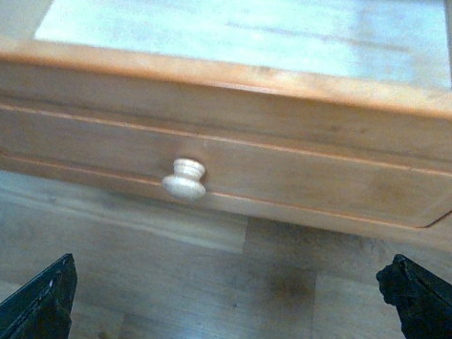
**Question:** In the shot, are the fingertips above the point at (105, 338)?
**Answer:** Yes

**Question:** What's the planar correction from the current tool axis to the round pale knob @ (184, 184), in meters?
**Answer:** Left by 0.014 metres and down by 0.039 metres

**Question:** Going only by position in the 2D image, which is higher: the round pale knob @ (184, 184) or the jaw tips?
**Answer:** The round pale knob @ (184, 184)

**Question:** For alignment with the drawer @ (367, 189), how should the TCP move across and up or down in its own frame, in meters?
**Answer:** Right by 0.084 metres and down by 0.036 metres

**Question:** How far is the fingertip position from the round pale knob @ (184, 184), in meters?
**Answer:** 0.115 metres

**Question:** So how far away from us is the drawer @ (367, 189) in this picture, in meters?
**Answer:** 0.203 metres

